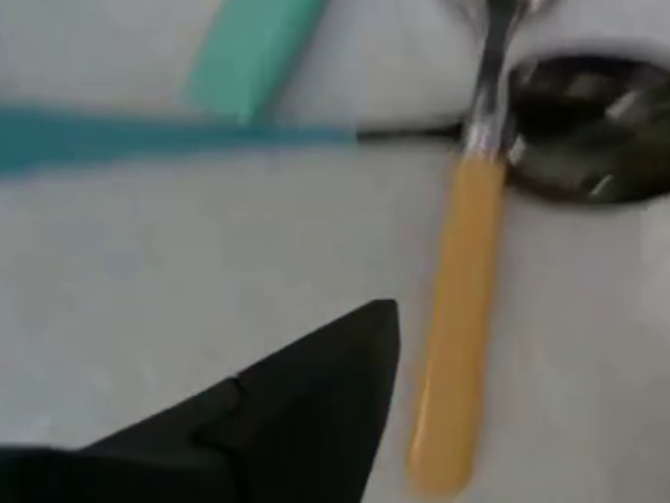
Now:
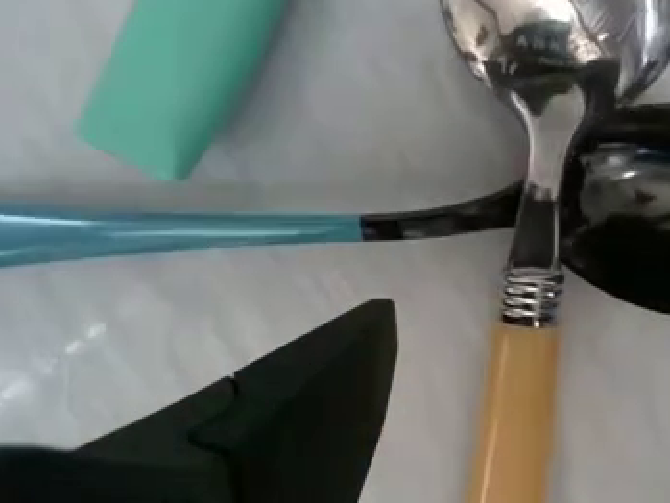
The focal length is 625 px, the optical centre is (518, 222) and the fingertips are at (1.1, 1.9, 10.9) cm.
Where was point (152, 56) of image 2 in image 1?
[237, 25]
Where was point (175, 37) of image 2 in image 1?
[253, 10]
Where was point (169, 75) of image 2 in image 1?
[246, 38]
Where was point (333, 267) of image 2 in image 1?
[332, 172]
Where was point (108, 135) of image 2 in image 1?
[205, 92]
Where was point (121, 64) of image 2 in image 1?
[216, 31]
